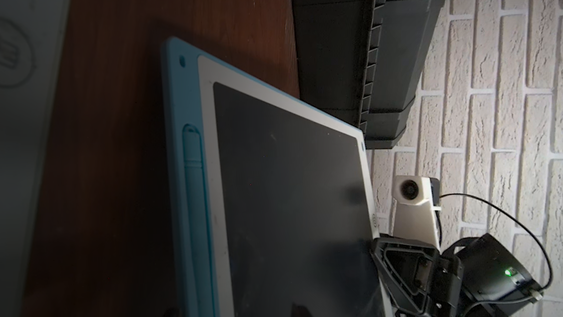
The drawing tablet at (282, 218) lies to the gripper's right.
